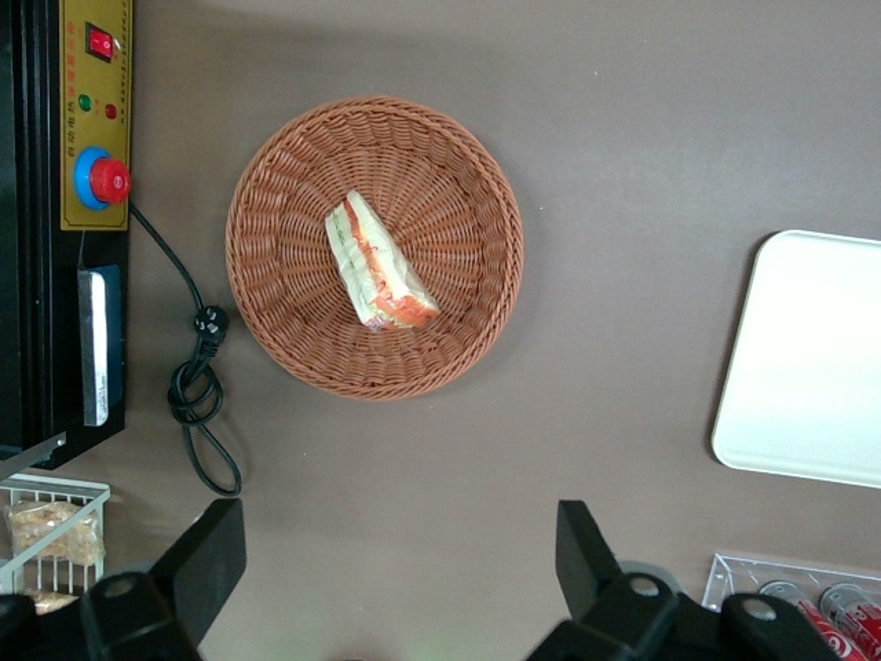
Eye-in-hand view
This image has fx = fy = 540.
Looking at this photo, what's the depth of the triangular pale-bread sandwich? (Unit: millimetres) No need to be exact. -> 473
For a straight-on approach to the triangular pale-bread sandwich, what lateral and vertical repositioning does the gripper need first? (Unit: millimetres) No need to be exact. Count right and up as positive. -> [-45, 65]
